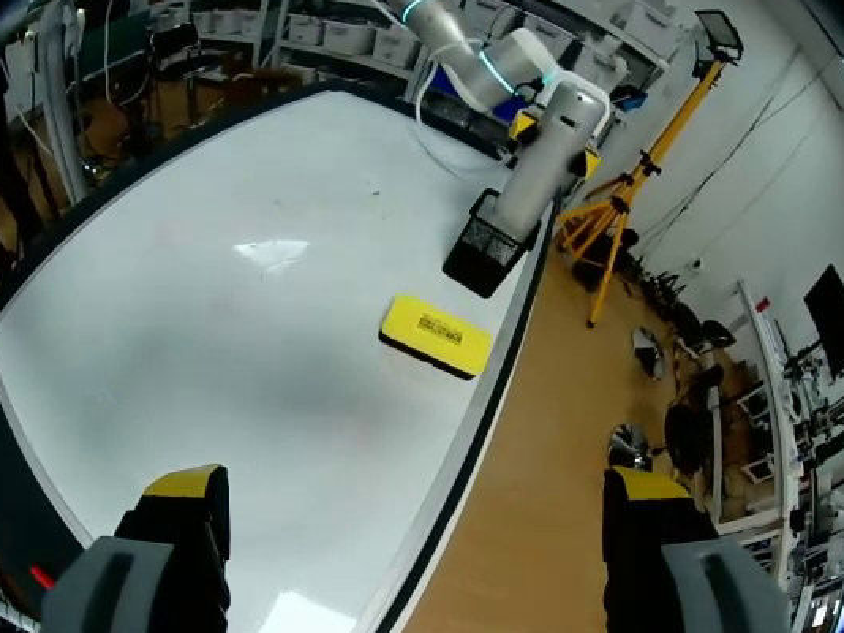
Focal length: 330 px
With y measured upward from the image's bottom edge, is the y of the probe less than the y of the eraser?
Answer: no
If only the right half of the picture were kept, would the probe be cropped out?
Answer: no
If this image were displayed mirrored, would the probe show up on the left or right half?
Answer: left
Ranked by vertical place in the image, with rank 1 nearest the top edge, which of the probe or the eraser has the higher-numbered rank?
Answer: the eraser
